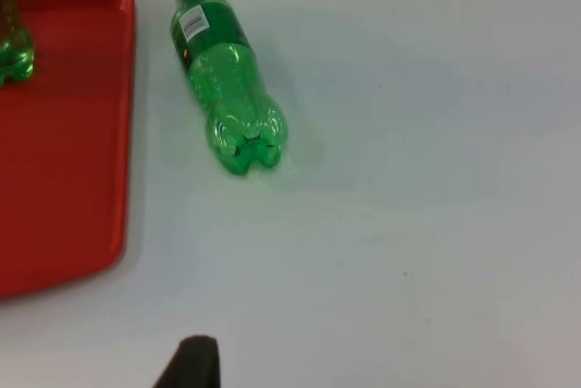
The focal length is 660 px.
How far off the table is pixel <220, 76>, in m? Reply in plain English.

Relative to the table, the height of pixel <220, 76> is 0.051 meters.

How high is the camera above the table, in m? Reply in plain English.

The lens's height over the table is 0.382 meters.

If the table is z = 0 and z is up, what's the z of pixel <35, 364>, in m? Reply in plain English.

Measured up from the table, pixel <35, 364> is at 0.000 meters.

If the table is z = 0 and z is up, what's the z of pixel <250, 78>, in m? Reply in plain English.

Measured up from the table, pixel <250, 78> is at 0.046 meters.

